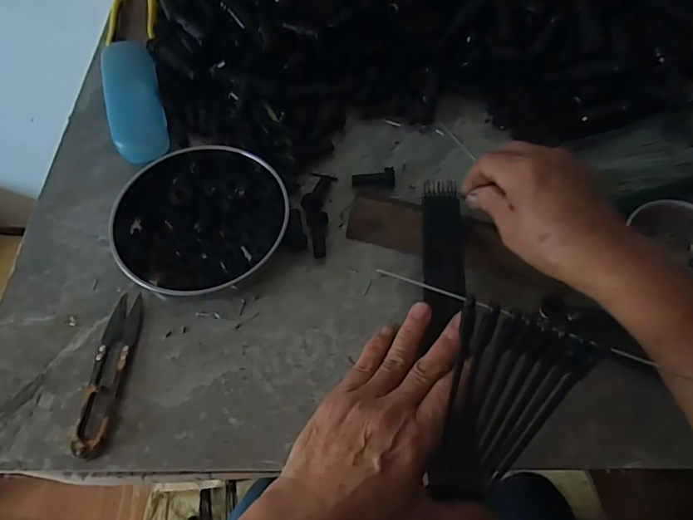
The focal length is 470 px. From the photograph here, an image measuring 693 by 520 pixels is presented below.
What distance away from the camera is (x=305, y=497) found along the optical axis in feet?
0.872

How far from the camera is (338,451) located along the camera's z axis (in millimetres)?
280

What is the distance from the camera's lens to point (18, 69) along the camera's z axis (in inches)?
57.30

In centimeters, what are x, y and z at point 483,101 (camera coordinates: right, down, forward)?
(13.8, -15.9, 46.8)

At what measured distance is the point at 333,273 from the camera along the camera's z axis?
0.382 m

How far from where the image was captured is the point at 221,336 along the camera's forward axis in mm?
353

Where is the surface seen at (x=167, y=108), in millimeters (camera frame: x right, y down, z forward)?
(-178, -151, 463)

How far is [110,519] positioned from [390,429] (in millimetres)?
992

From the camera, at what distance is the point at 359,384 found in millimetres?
310

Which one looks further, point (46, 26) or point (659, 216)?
point (46, 26)

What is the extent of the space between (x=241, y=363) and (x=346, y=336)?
0.264ft

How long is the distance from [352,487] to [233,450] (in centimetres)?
9.5

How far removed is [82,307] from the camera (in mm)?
368

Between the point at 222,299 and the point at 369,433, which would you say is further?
the point at 222,299

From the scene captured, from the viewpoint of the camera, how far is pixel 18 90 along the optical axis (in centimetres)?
147.3

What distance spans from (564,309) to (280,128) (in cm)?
29.8

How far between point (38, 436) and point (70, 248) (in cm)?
15.2

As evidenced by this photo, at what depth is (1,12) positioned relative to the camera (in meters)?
1.377

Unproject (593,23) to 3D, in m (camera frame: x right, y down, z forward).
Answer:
(0.251, -0.240, 0.472)

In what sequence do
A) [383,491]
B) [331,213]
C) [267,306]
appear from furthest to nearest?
[331,213] → [267,306] → [383,491]

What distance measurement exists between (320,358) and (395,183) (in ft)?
0.577

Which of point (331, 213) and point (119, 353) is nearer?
point (119, 353)

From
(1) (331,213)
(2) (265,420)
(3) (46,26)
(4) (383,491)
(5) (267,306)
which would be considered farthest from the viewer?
(3) (46,26)
